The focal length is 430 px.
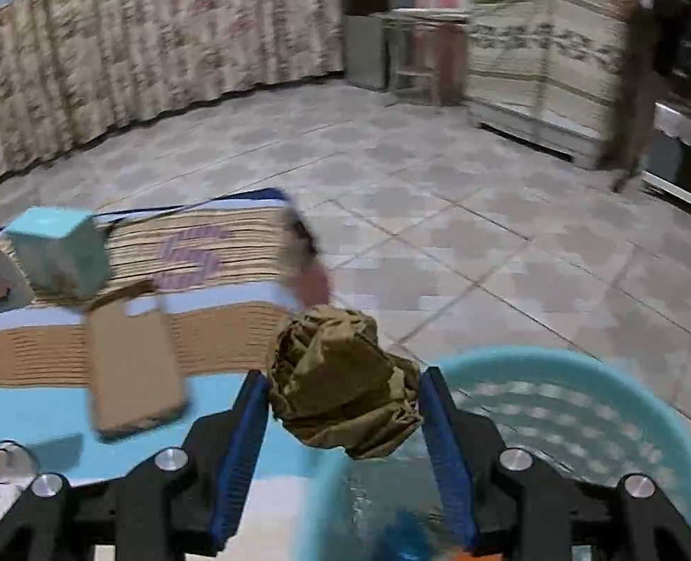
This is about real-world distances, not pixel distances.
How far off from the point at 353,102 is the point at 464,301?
5.796ft

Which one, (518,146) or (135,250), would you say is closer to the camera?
(135,250)

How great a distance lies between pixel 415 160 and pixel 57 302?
156.2 centimetres

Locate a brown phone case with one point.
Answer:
(133, 374)

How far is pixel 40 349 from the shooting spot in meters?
0.298

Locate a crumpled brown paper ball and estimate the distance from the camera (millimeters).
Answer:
(344, 384), 112 millimeters

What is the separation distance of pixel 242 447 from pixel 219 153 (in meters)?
1.922

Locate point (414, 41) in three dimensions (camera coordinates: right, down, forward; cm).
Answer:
(43.3, -146.9, 235.5)

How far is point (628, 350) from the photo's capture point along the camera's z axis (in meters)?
0.887

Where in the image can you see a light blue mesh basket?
(621, 402)

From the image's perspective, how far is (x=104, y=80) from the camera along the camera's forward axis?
1.923 metres

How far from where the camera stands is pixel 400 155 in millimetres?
1755

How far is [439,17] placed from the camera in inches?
78.64

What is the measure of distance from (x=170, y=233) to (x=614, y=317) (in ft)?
3.455

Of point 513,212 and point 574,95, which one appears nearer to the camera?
point 513,212

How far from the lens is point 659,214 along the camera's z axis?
54.54 inches

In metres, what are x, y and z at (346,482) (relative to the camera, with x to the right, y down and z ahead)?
(0.001, 0.114, 0.225)

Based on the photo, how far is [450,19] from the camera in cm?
199.4

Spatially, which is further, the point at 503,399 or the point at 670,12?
the point at 670,12

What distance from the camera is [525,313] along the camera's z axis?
1.004 metres
